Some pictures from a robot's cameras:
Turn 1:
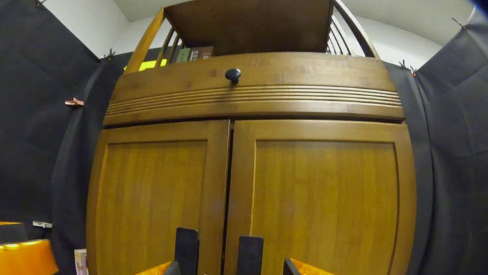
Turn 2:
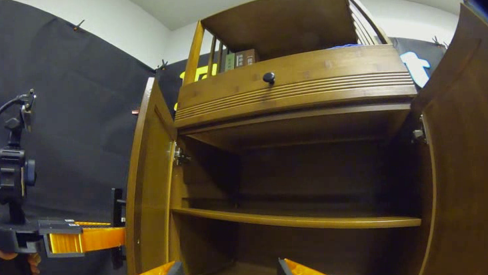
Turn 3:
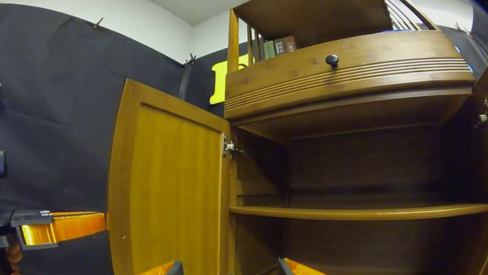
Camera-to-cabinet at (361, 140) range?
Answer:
Close to 25.0 inches.
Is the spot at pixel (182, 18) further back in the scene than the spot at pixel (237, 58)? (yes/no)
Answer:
yes
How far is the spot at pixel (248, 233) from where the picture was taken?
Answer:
About 20.9 inches.
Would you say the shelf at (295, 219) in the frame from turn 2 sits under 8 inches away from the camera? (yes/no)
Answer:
no
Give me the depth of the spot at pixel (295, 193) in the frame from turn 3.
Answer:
It's about 28.3 inches away.
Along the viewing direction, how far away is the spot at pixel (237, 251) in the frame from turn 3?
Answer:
Depth: 19.0 inches.
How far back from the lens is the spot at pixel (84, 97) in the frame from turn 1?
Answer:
The depth is 36.0 inches.
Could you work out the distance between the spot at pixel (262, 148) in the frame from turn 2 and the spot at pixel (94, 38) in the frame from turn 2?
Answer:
About 44.6 inches, straight-line.
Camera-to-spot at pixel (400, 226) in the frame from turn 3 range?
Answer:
Roughly 19.5 inches.
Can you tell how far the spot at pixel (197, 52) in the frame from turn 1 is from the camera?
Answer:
The spot at pixel (197, 52) in the frame from turn 1 sits about 27.1 inches away.
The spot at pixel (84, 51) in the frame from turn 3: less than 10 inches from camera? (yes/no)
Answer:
no
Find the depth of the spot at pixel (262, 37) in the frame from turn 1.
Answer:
Somewhere near 28.5 inches.
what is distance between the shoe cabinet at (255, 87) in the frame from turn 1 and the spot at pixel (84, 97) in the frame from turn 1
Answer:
42.1 inches
